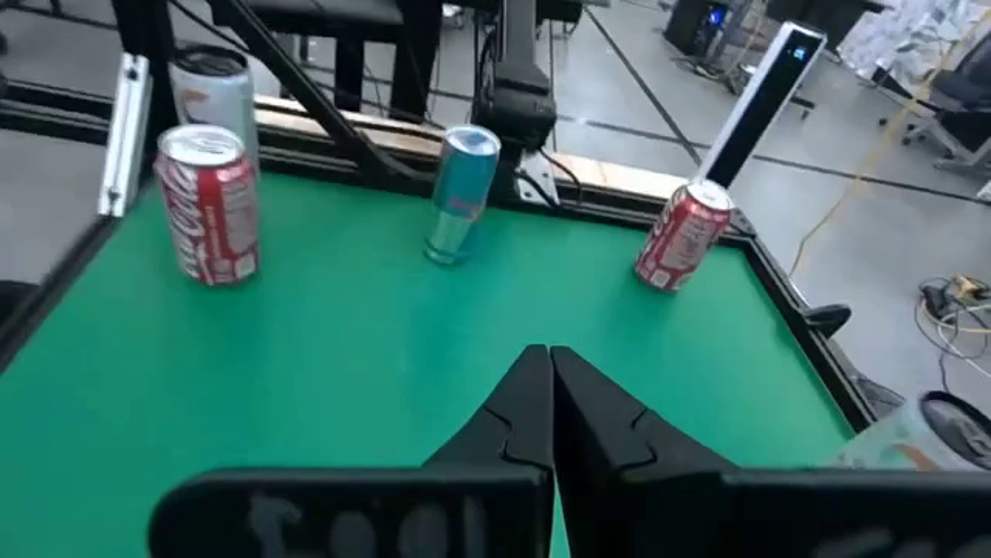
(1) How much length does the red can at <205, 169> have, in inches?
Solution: 5.1
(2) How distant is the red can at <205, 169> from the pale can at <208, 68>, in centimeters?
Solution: 9.6
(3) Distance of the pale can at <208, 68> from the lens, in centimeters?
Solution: 39.2
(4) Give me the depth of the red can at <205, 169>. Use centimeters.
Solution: 35.8
